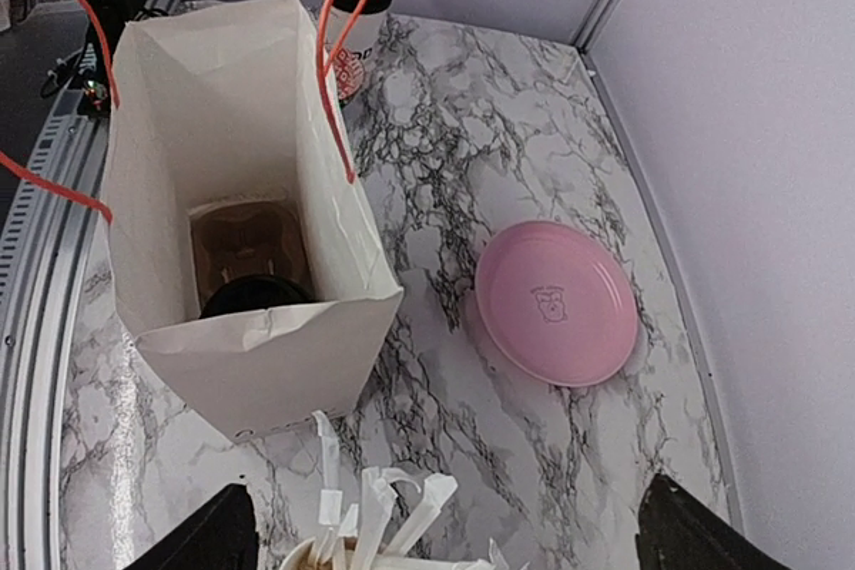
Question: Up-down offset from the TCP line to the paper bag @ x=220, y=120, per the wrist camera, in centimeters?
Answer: It's 4.3 cm up.

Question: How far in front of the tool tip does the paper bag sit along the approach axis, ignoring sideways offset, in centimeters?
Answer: Roughly 27.2 cm.

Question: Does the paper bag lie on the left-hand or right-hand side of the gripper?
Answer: Looks like left.

